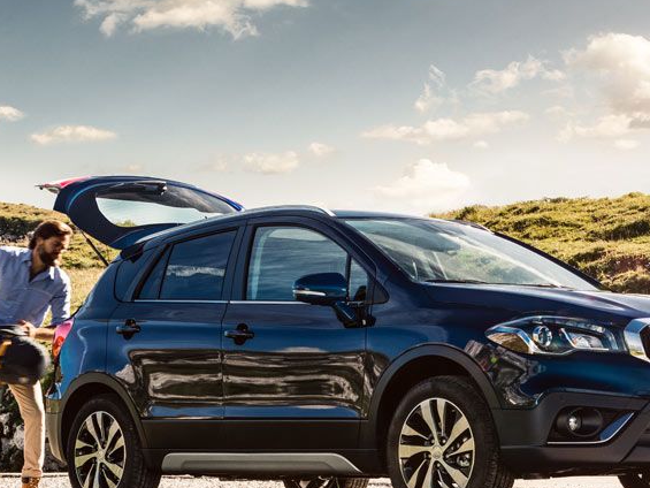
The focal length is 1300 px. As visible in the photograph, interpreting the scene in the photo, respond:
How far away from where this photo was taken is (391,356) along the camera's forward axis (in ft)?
26.1

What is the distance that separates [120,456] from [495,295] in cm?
336

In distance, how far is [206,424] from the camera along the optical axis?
8.93 meters

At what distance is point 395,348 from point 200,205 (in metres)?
4.30

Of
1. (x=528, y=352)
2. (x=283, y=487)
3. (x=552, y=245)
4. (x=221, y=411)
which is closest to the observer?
(x=528, y=352)

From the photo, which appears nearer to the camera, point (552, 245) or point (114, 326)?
point (114, 326)

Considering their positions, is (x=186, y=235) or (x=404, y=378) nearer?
(x=404, y=378)

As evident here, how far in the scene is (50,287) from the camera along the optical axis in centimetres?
998

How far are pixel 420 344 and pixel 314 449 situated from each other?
3.66 ft

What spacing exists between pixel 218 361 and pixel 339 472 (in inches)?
48.1

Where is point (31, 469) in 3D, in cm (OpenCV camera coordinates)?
(-240, 184, 1049)

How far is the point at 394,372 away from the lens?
312 inches

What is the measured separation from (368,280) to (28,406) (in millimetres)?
3476

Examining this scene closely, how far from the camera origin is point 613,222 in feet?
123

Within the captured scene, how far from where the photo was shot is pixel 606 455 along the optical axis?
24.4ft

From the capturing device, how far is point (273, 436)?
854 cm

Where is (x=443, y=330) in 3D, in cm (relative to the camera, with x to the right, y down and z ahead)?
(70, 52, 772)

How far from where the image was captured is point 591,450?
7.45m

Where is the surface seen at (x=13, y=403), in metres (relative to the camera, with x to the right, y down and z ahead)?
(-6.39, 3.27, 26.28)

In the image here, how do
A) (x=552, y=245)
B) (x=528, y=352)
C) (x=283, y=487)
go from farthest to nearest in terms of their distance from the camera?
(x=552, y=245) → (x=283, y=487) → (x=528, y=352)

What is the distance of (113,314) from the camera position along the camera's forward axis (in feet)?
32.0

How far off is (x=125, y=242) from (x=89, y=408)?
1.55m

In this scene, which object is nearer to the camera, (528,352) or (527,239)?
(528,352)
